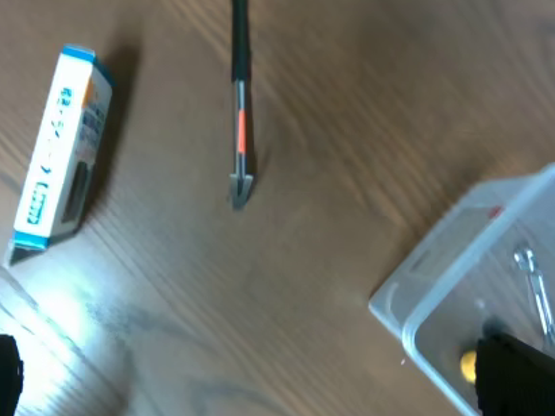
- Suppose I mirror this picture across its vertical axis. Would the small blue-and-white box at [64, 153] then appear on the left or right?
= right
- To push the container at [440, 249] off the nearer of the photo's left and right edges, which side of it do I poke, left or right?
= left
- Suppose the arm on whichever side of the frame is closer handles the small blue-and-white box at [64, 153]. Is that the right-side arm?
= no
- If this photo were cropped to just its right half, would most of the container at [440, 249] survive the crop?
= yes
